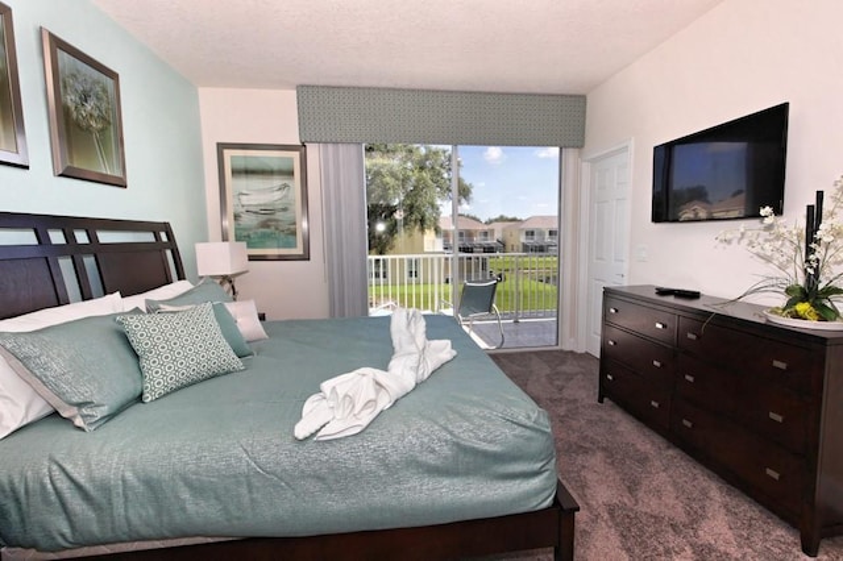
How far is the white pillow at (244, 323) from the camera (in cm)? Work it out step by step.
Opposite edges: (239, 301), (254, 341)
Physical size ≈ 26.3 cm
Apparent size = √((254 - 239)² + (341 - 301)²) = 43 px
Focal length ≈ 410 px
Distance = focal length × physical size / apparent size = 410 × 26.3 / 43 = 250.8 cm
